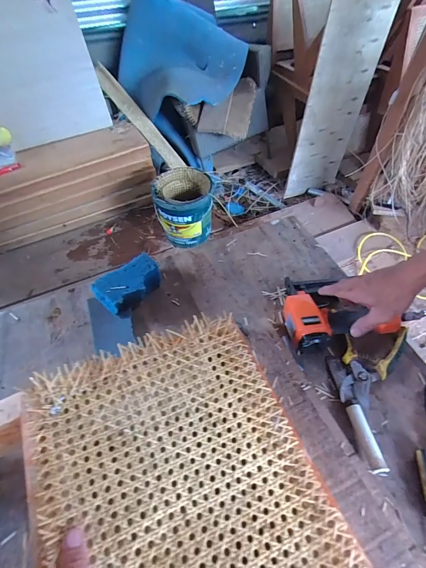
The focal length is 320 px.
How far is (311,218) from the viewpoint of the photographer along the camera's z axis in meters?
1.92

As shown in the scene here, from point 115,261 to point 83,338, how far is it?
43.27 inches

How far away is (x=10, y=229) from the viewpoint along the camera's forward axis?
62.57 inches

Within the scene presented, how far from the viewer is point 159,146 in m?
1.77

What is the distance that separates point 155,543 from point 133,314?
0.37m

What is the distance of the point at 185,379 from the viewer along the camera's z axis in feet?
1.43

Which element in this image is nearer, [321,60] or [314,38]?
[321,60]

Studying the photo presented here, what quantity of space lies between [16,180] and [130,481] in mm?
1635

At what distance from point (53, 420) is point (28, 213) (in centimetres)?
150.9

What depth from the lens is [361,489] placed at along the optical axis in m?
0.40

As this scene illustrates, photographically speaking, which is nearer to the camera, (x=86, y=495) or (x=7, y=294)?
(x=86, y=495)

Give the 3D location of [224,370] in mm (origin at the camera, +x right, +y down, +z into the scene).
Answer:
(16, 120, 442)

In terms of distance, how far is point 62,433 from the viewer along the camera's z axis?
15.23 inches

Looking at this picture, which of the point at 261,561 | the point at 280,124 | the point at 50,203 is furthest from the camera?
the point at 280,124

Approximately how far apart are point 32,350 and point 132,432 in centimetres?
30.1

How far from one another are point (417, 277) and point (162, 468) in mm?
427

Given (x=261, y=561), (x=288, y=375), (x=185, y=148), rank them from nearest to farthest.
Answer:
(x=261, y=561) → (x=288, y=375) → (x=185, y=148)

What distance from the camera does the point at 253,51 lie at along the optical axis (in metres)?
1.85

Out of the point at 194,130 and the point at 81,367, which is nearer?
the point at 81,367

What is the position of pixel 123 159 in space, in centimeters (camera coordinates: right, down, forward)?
(-46.3, -64.2, 165.4)

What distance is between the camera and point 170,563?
1.077 feet

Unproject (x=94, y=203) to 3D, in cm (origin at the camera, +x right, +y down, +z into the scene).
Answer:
(-64.0, -43.6, 172.1)

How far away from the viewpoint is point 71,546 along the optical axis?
31.8 cm
